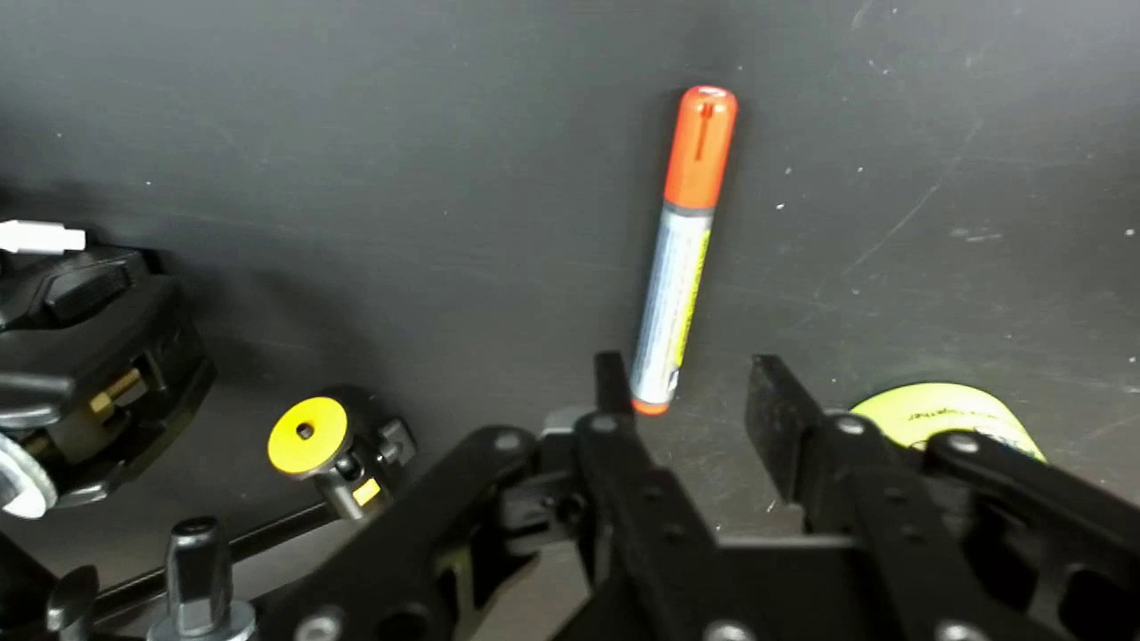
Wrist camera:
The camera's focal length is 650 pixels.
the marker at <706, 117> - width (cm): 1.8
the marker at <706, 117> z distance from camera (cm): 20.7
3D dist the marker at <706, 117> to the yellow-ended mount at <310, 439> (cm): 19.6
